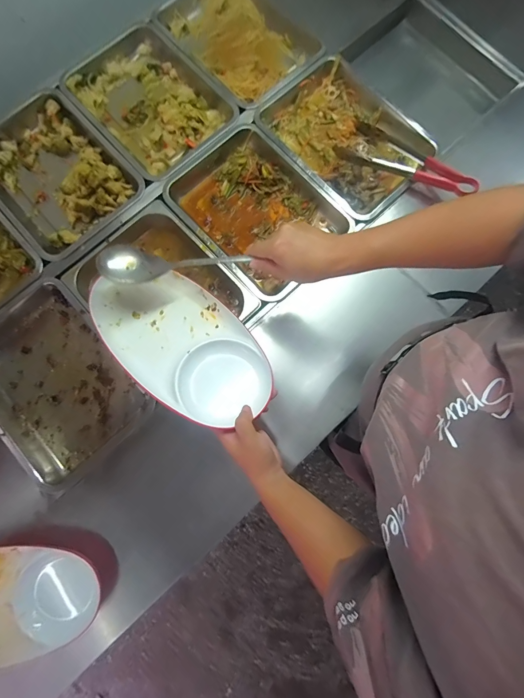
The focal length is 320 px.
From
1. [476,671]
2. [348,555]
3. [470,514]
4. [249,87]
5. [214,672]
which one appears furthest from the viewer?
[214,672]

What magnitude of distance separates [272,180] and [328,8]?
2.633ft

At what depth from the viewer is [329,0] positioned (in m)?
0.998

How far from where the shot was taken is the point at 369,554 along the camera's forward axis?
0.373m

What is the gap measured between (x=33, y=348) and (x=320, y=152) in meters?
0.756

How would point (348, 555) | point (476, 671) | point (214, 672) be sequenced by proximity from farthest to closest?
point (214, 672) → point (348, 555) → point (476, 671)

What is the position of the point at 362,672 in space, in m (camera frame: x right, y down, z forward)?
(0.089, 0.286, 0.286)

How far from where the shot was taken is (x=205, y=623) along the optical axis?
1.242 m

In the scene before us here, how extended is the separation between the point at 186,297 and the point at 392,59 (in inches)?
36.29

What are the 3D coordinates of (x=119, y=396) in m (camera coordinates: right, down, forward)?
(-0.287, 0.095, 0.649)

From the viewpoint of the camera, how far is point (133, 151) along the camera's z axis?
732 millimetres

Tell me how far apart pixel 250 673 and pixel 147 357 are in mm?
1430

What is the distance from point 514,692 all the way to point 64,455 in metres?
0.695

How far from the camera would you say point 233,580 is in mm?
1266

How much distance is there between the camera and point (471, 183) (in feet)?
2.103

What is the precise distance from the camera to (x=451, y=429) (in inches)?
11.19

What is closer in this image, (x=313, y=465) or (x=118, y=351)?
(x=118, y=351)

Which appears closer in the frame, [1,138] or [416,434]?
[416,434]

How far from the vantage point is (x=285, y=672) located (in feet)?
3.955

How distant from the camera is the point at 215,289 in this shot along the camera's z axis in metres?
0.688

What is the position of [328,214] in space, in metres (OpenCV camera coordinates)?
(0.148, -0.297, 0.714)

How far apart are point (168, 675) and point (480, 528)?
1.592 metres

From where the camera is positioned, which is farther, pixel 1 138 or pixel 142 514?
pixel 1 138
